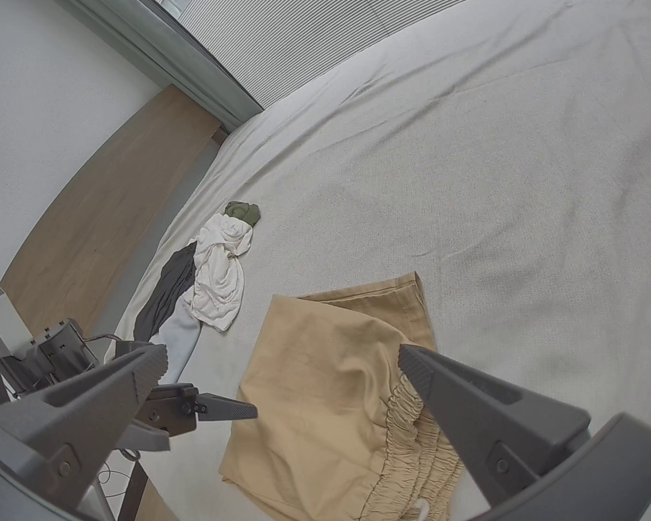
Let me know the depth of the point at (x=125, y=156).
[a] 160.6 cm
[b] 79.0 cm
[b]
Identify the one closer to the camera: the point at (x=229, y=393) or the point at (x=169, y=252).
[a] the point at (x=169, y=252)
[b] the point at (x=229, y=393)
[b]
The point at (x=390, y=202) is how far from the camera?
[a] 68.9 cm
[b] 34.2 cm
[b]
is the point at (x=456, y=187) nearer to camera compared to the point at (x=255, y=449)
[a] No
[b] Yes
[a]
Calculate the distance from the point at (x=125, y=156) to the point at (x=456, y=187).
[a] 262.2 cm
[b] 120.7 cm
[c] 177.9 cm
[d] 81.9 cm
[b]
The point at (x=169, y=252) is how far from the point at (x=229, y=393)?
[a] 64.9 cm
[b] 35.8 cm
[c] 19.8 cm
[a]
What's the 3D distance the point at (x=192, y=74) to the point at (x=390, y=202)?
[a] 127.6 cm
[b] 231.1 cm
[a]
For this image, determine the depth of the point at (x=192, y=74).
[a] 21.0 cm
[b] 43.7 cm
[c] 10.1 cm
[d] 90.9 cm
[d]
